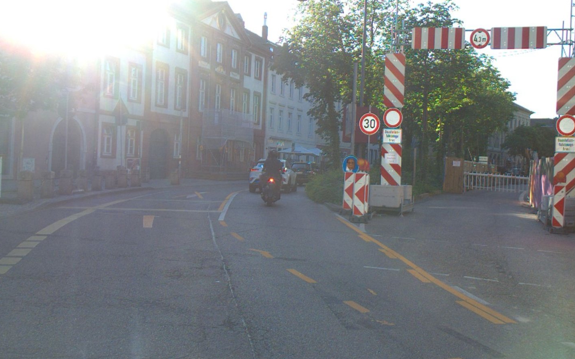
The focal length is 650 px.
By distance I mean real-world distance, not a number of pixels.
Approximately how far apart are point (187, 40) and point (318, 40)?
49.0 feet

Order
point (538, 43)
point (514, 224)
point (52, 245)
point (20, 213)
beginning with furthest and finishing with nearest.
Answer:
point (538, 43)
point (514, 224)
point (20, 213)
point (52, 245)

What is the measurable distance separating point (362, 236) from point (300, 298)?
19.3 feet

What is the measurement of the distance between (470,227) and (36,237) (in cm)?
973

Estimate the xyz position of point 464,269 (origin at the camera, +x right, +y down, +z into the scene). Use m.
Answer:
(2.49, 1.21, 9.11)

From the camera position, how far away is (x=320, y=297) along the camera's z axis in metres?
7.01

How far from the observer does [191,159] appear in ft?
155

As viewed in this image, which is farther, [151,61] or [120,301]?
[151,61]

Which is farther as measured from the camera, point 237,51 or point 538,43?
point 237,51

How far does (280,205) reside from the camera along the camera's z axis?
20.0m

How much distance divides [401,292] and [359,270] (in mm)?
1490

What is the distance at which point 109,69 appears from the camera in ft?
127

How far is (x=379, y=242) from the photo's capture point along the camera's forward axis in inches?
457

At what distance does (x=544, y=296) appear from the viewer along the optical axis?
746cm

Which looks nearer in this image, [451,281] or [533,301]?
[533,301]

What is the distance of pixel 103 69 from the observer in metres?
37.6

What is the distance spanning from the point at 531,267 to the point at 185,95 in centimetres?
3918

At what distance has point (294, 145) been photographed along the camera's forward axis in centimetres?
5857

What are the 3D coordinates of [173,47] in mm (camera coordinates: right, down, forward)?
(-7841, -8648, 44841)

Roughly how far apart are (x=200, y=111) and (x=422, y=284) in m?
41.3

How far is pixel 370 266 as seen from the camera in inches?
361

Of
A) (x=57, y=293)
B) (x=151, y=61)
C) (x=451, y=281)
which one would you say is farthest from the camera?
(x=151, y=61)

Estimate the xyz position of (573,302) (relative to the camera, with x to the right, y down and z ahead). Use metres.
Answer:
(3.21, 1.32, 7.20)
